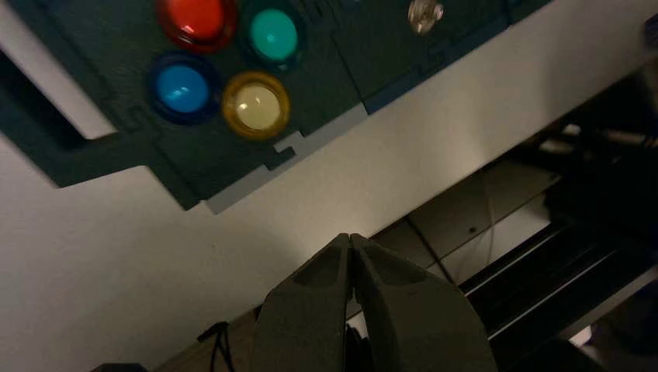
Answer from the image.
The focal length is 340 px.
camera-nearest of the spot at pixel (372, 71) and the spot at pixel (66, 209):
The spot at pixel (372, 71)
depth to the spot at pixel (56, 25):
5 in
the spot at pixel (278, 90) z distance from camera:
6 in
the spot at pixel (247, 96) camera distance:
6 in
